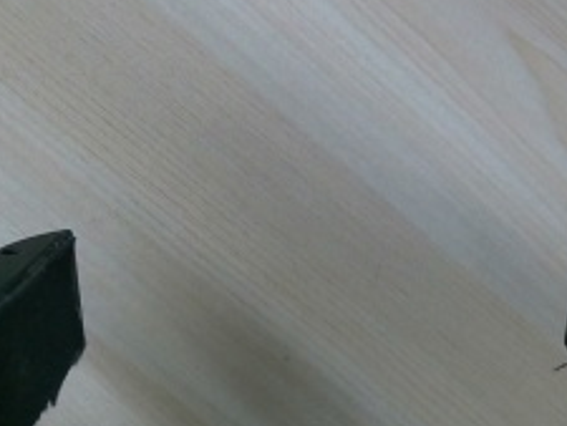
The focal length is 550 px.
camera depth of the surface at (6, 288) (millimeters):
72
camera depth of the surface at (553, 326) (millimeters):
166
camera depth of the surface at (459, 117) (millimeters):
169
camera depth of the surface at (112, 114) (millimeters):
153
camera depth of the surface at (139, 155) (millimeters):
152
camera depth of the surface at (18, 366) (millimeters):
73
